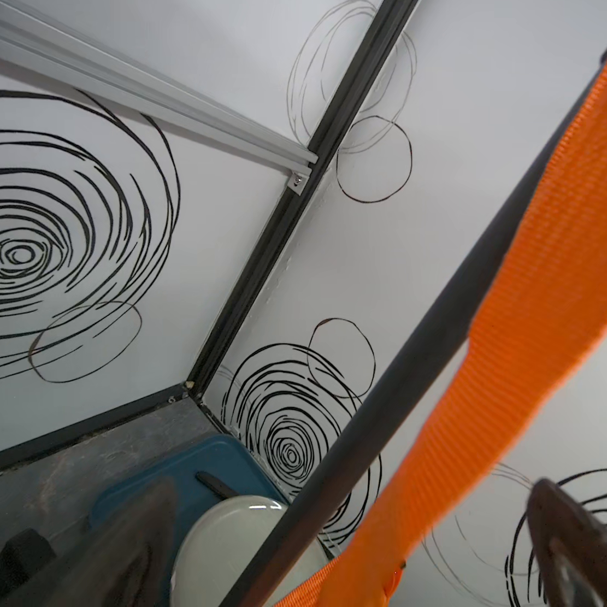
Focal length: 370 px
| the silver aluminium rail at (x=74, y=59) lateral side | left |
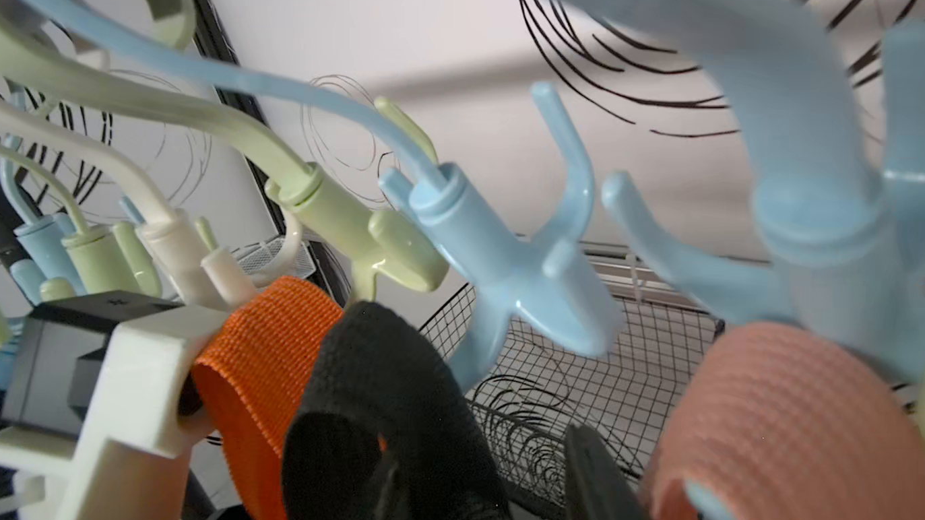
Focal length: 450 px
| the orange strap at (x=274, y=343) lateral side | left |
